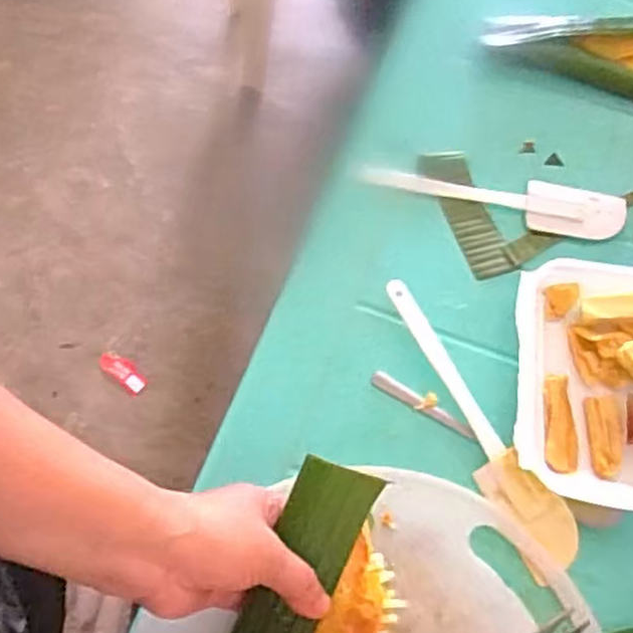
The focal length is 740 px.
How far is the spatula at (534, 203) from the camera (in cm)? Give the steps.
Edge pixels: (359, 172), (625, 223)
Physical size ≈ 22.8 cm
Size in pixels = sqrt((625 - 359)^2 + (223 - 172)^2) = 271 px
Distance from the camera = focal length * physical size / size in pixels = 740 * 22.8 / 271 = 62.3 cm
